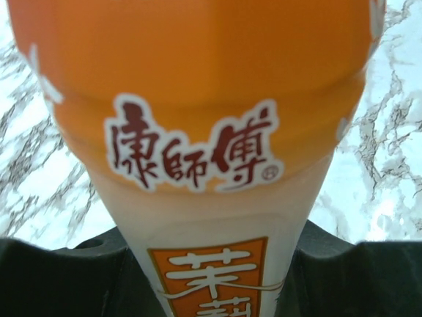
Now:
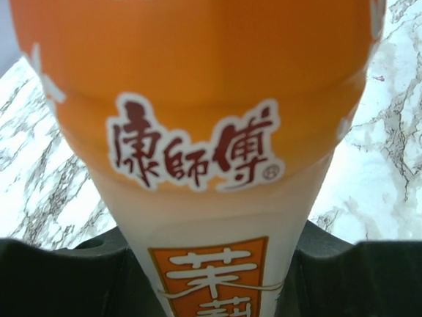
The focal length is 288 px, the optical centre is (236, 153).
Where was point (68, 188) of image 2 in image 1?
[33, 156]
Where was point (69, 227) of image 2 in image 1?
[33, 198]
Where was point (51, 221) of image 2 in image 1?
[11, 190]
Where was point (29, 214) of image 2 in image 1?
out of view
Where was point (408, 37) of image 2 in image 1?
[385, 56]
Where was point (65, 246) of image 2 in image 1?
[27, 217]
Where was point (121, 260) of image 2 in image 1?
on the gripper
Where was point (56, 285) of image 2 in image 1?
on the gripper
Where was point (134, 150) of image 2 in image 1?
moved
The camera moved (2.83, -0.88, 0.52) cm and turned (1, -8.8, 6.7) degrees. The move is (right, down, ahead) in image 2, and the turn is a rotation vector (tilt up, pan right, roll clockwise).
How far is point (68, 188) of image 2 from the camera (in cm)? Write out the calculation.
Match in image 1: (33, 156)
Lens distortion: small
With the camera's turn undone = (33, 156) rotated by (-1, 8.8, -6.7) degrees = (95, 180)
Parallax in x = 95 - 68 = 27 px
Pixels from centre = 95 - 236 = -141 px
Depth = (focal length × move right - pixels from centre × move ahead) / parallax = (288 × 2.83 - (-141) × 0.52) / 27 = (815.04 - (-73.32)) / 27 = 888.36 / 27 = 32.9 cm
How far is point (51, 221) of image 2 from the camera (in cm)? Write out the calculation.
Match in image 1: (11, 190)
Lens distortion: small
With the camera's turn undone = (11, 190) rotated by (-1, 8.8, -6.7) degrees = (80, 212)
Parallax in x = 80 - 51 = 29 px
Pixels from centre = 80 - 236 = -156 px
Depth = (focal length × move right - pixels from centre × move ahead) / parallax = (288 × 2.83 - (-156) × 0.52) / 29 = (815.04 - (-81.12)) / 29 = 896.16 / 29 = 30.9 cm
